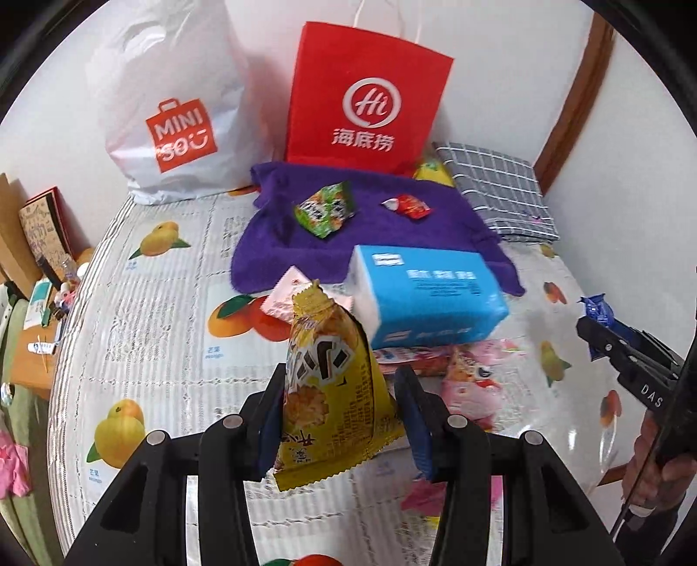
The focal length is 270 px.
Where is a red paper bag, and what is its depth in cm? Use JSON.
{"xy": [366, 93], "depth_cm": 29.5}
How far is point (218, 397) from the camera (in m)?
0.19
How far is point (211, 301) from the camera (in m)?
0.24
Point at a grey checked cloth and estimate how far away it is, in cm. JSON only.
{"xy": [499, 185], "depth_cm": 48.7}
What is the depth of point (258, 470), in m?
0.06
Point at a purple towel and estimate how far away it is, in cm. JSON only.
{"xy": [274, 242], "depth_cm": 26.1}
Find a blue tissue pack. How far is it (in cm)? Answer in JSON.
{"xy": [412, 295], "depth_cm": 22.0}
